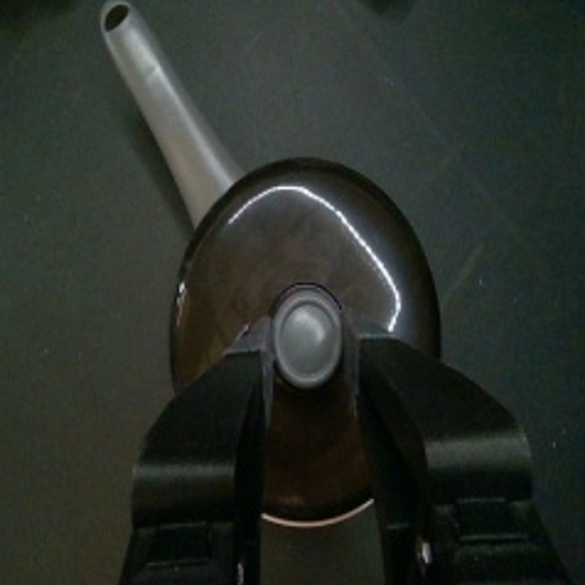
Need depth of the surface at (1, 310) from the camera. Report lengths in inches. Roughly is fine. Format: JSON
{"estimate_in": 8}
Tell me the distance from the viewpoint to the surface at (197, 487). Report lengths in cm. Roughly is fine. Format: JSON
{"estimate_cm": 7}
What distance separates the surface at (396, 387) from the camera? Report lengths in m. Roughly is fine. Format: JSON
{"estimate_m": 0.09}
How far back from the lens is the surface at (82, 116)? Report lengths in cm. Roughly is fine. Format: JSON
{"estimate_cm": 20}
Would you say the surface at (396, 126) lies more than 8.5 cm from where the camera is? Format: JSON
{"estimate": true}
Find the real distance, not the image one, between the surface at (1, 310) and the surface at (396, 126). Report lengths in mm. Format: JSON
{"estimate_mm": 213}
